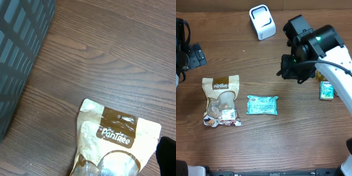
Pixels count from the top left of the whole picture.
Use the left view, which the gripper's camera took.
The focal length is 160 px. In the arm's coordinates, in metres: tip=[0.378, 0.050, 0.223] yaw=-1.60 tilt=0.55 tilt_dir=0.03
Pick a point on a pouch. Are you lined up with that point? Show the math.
Pouch: at (120, 130)
Going straight down, the gripper lands at: (74, 116)
Error right in the picture ≈ 0.087 m
Error up in the picture ≈ -0.022 m
Picture right, in the arm's axes = (cos(yaw), sin(yaw)) = (cos(-1.60), sin(-1.60)) = (-0.029, -1.000)
Picture up, in the arm's axes = (-sin(yaw), cos(yaw)) = (1.000, -0.029)
Move = error right × picture right + error up × picture up = 0.087 × (-0.029, -1.000) + (-0.022) × (1.000, -0.029) = (-0.025, -0.086) m
New position = tip + move = (0.378, 0.050) + (-0.025, -0.086) = (0.353, -0.036) m
Length of the move = √((-0.025)² + (-0.086)²) = 0.090 m
Lined up (within 0.02 m)? 0.090 ≥ 0.02, so no
